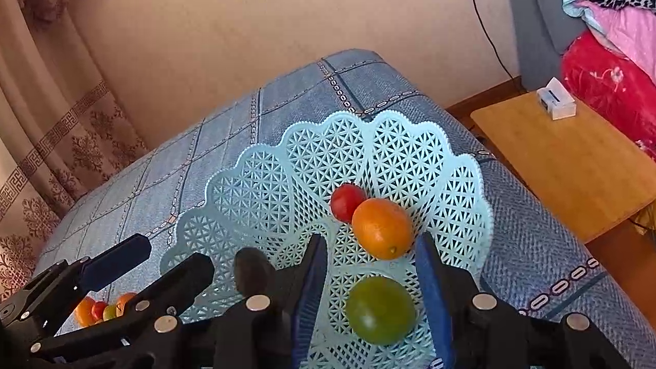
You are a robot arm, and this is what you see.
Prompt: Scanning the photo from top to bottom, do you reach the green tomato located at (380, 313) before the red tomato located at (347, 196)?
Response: no

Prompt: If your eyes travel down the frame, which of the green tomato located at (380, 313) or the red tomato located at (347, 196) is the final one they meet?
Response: the green tomato

